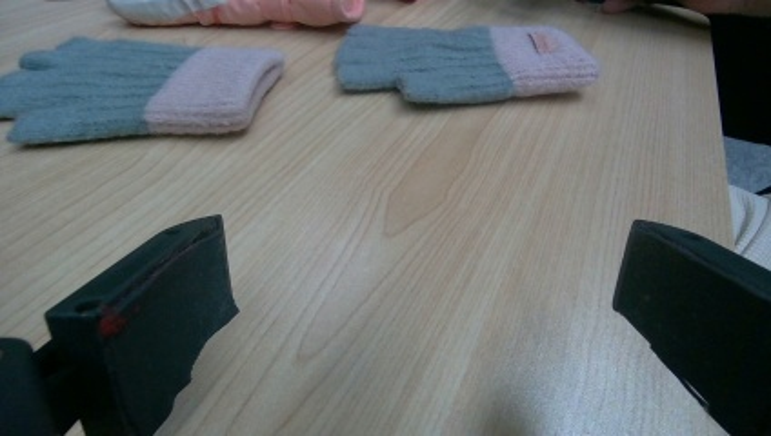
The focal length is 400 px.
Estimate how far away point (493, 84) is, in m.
0.229
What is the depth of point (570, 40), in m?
0.252
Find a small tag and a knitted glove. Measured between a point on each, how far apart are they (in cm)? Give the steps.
Small tag: at (548, 44), depth ≈ 25.0 cm
Knitted glove: at (471, 64), depth ≈ 24.2 cm
Offset in the image plane ≈ 5.3 cm
Depth offset = 25.0 − 24.2 = 0.8 cm
Distance = √(offset in the image plane² + depth offset²) = √(5.3² + 0.8²) = 5.4 cm
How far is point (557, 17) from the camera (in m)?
0.338
